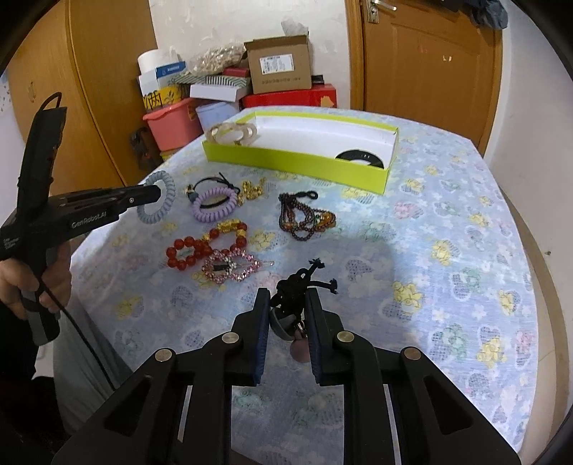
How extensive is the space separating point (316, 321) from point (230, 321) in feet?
0.298

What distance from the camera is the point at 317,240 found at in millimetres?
195

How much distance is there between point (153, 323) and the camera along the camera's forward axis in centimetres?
15.3

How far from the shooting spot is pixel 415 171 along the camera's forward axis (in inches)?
10.05

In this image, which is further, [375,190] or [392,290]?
[375,190]

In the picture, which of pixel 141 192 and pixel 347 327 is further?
pixel 141 192

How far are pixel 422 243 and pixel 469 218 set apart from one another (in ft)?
0.299

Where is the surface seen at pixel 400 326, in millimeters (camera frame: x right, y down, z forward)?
(83, 62, 134)

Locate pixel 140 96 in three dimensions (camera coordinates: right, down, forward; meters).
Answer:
(-0.656, -0.650, 0.679)

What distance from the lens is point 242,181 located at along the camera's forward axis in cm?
27.0

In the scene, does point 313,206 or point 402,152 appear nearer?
point 313,206

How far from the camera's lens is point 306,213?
0.213m

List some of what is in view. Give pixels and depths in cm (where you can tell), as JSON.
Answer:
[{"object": "red bead bracelet", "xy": [201, 247]}, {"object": "blue floral cloth", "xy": [447, 250], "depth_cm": 16.8}, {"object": "pink rhinestone clip", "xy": [231, 267], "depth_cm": 18.2}, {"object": "purple spiral tie", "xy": [215, 207]}, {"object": "gold chain", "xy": [253, 188]}]

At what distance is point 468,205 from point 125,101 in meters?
1.137

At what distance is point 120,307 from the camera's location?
164 mm

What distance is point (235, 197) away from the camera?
0.240 metres

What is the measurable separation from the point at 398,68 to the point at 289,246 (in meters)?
1.065

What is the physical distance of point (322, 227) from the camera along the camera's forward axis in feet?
0.651
